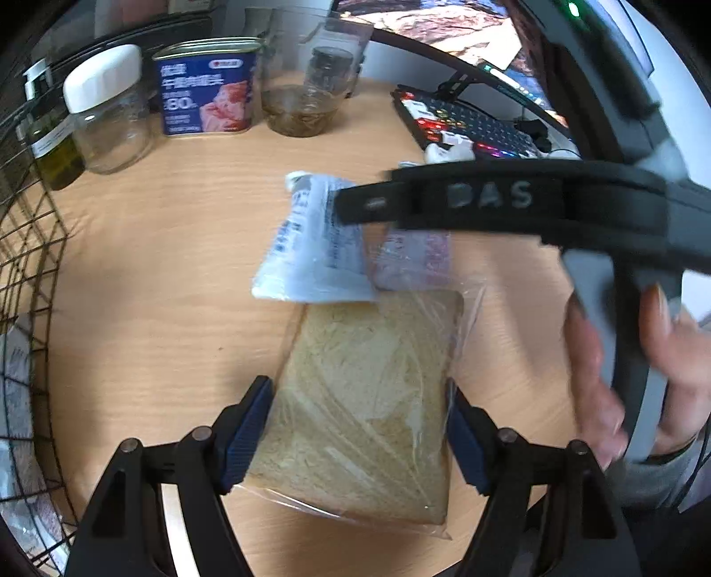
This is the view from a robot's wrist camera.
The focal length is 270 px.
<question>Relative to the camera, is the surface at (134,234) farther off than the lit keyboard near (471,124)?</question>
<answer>No</answer>
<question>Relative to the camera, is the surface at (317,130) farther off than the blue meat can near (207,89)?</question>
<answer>Yes</answer>
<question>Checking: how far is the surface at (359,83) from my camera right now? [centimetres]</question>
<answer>32.0 centimetres</answer>
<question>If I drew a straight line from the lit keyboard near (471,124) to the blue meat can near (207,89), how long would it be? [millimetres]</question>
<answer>328 millimetres</answer>
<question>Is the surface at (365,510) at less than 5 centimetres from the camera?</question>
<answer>No</answer>
